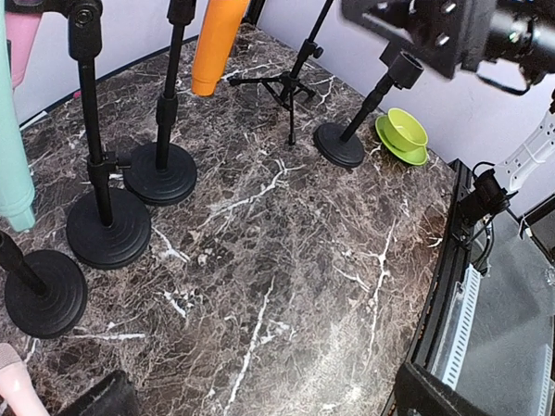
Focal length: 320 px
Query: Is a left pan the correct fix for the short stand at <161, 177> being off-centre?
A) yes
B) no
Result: A)
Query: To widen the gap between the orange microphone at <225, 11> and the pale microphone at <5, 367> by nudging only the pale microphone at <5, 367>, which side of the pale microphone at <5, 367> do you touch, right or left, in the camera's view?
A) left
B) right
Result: B)
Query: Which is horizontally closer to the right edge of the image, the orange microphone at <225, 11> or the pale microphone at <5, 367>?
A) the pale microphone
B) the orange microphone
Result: B)
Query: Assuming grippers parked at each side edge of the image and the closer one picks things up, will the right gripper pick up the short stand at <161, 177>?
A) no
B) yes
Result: A)
